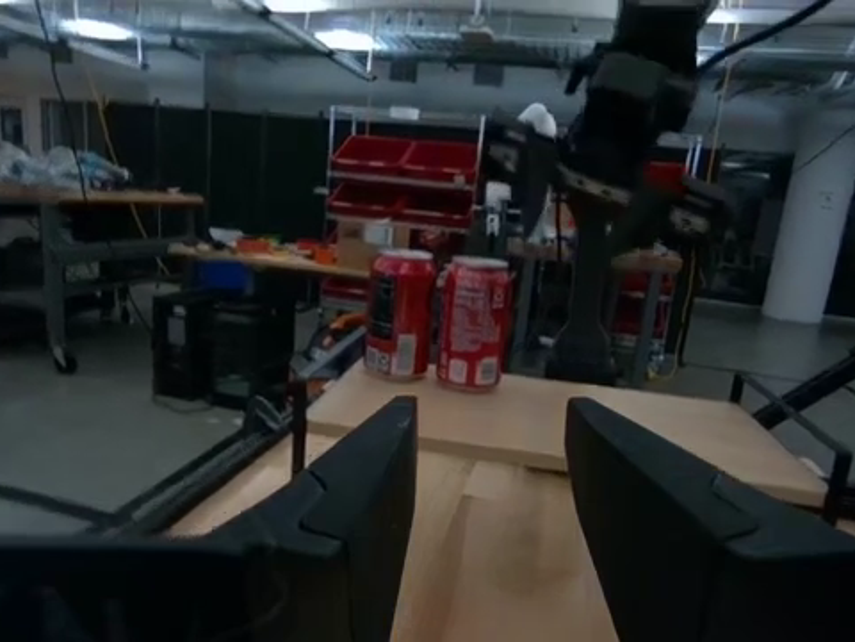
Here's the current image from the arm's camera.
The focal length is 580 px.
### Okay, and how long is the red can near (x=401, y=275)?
12.4 centimeters

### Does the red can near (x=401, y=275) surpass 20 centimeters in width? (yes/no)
no

